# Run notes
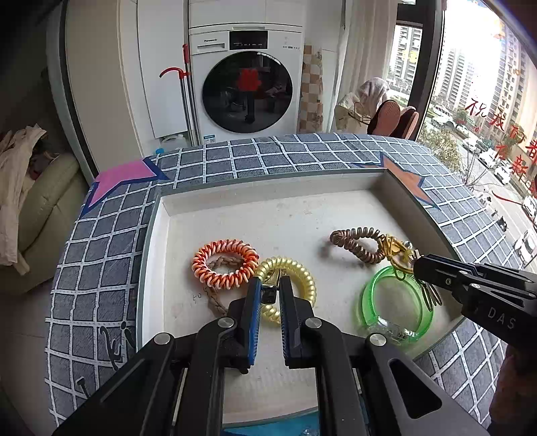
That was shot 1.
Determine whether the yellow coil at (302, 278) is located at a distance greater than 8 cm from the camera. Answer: Yes.
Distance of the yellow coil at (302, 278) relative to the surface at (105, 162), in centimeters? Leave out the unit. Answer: 100.8
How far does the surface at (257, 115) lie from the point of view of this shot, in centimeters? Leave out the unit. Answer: 104.7
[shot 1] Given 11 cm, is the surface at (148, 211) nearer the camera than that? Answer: No.
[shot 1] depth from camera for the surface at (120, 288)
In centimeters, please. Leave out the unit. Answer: 15.9
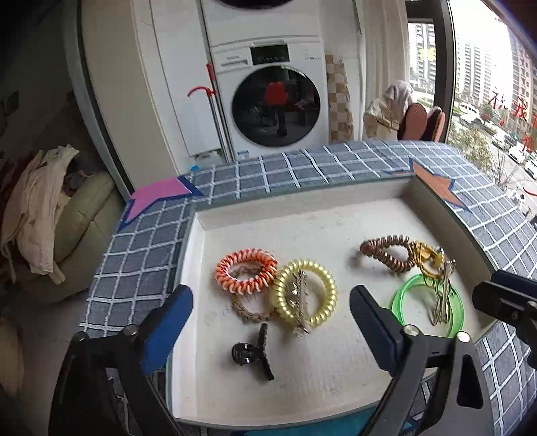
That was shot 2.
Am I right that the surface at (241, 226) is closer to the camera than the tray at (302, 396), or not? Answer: No.
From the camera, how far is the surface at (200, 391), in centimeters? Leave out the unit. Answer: 11.7
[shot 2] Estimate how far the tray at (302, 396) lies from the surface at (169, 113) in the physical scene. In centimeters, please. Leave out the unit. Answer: 111.8
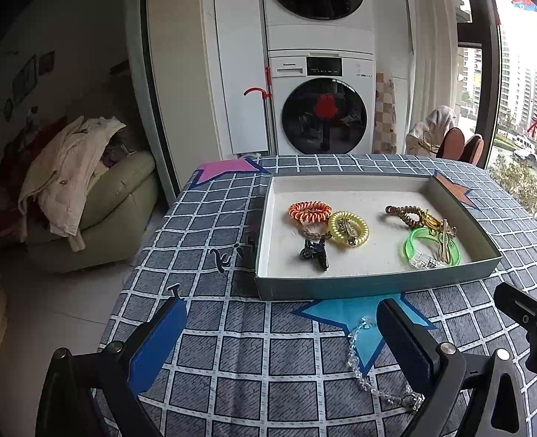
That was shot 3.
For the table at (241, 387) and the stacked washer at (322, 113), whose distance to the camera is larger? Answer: stacked washer
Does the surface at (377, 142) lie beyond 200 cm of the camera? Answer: No.
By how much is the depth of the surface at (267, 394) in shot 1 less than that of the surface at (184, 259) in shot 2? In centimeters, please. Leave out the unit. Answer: 6.9
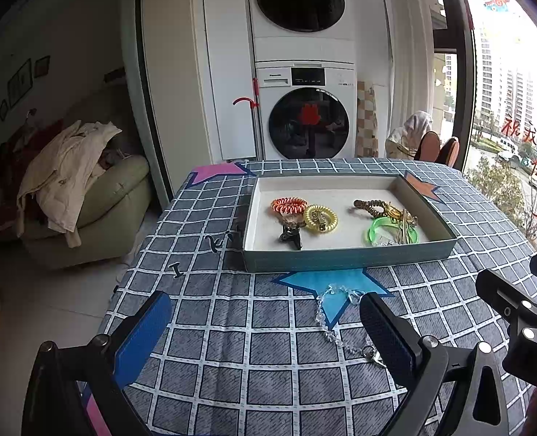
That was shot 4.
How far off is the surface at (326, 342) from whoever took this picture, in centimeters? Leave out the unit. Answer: 18.2
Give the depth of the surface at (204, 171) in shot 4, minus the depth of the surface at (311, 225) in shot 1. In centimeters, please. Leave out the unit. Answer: 33.8
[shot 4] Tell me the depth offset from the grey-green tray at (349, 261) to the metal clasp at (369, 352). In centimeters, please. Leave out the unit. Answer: -8.2
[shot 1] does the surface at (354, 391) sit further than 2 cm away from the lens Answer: Yes.
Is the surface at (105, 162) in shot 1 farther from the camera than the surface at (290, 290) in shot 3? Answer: Yes.
